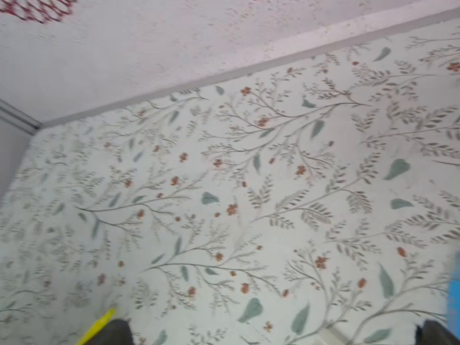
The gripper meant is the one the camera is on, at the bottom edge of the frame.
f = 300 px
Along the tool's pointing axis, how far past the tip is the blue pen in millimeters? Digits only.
133

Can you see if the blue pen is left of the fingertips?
No

